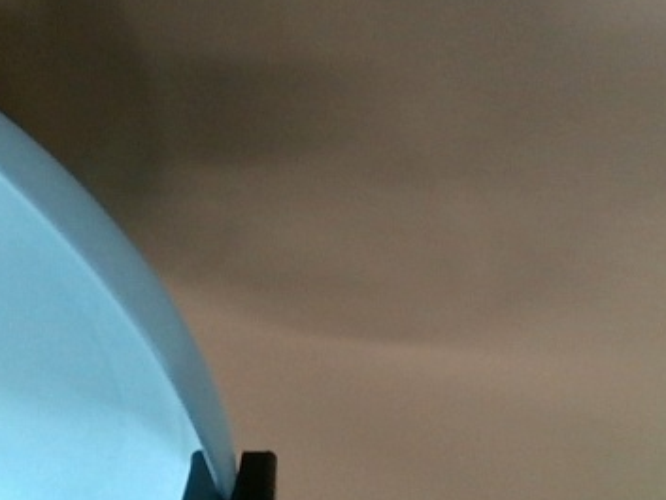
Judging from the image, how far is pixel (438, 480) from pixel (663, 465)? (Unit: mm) 111
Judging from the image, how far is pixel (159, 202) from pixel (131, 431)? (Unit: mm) 131
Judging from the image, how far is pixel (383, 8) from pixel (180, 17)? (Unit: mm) 65
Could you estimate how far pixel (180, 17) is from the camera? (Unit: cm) 22.6
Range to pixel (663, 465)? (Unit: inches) 13.7
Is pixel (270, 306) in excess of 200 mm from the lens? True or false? True
